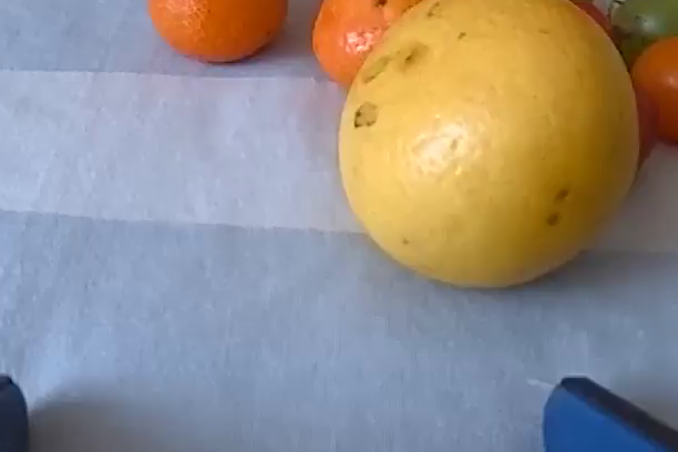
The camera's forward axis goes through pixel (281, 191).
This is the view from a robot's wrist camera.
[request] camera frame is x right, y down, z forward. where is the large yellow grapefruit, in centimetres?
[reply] (3.4, -1.1, 14.3)
